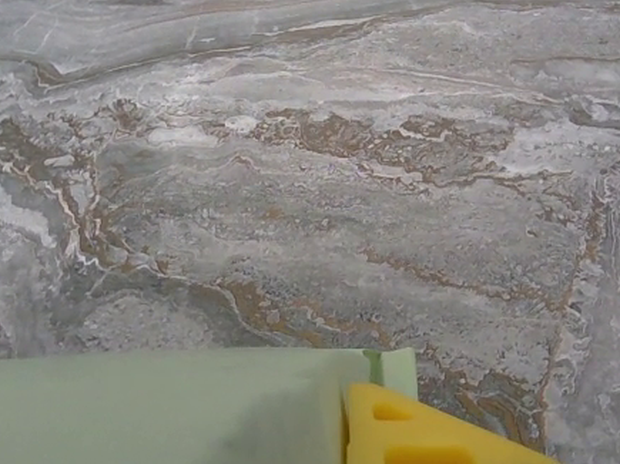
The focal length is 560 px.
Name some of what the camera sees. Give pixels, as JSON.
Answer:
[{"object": "card", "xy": [107, 450]}]

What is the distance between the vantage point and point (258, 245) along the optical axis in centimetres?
22.7

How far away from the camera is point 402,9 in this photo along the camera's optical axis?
322 mm

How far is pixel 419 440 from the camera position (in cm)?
7.3

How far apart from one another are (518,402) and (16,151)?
0.881 ft

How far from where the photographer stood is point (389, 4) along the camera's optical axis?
32.6 centimetres

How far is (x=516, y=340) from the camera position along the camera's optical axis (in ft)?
0.597

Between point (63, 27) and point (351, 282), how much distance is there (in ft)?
0.961

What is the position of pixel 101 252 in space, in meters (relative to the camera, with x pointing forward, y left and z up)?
(0.240, 0.088, -0.009)

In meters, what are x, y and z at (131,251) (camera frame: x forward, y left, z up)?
(0.237, 0.074, -0.008)

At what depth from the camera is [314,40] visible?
1.033 ft

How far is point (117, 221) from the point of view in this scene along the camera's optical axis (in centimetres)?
25.0

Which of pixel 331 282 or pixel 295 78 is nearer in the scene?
pixel 331 282

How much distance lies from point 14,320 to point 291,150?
0.442 feet

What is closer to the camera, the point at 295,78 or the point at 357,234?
the point at 357,234

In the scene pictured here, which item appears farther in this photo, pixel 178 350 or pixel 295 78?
pixel 295 78

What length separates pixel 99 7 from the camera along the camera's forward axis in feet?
1.267

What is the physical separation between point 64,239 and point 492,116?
7.86 inches
